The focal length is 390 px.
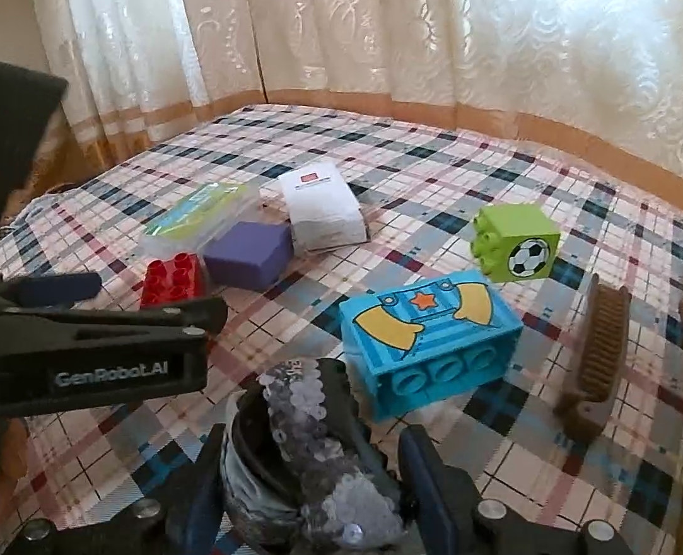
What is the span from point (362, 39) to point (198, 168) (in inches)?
9.75

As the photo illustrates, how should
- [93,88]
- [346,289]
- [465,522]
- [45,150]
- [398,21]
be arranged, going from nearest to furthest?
[465,522], [346,289], [398,21], [93,88], [45,150]

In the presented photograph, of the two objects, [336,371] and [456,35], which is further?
[456,35]

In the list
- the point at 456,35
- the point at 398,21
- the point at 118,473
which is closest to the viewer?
the point at 118,473

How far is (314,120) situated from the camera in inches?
18.33

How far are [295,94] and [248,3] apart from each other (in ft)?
0.548

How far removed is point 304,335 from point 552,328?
12.4cm

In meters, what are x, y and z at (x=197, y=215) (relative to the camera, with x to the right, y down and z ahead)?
(-0.092, -0.042, 0.236)

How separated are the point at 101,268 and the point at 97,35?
0.833m

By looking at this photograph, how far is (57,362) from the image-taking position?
0.266 feet

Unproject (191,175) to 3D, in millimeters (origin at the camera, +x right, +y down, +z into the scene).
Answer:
(-149, -108, 364)

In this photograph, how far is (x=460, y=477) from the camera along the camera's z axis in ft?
0.272

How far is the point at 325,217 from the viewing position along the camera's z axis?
217 millimetres

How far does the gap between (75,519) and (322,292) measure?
0.164 meters

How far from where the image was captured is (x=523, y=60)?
12.44 inches

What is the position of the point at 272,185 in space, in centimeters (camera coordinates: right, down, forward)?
(-5.7, -7.9, 31.8)

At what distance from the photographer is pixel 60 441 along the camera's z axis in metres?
0.136

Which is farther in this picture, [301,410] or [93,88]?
[93,88]

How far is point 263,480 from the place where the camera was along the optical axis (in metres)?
0.086

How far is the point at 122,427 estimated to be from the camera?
14.3cm

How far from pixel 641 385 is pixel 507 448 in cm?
8.5

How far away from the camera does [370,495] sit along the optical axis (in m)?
0.082

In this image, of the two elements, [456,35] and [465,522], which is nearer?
[465,522]
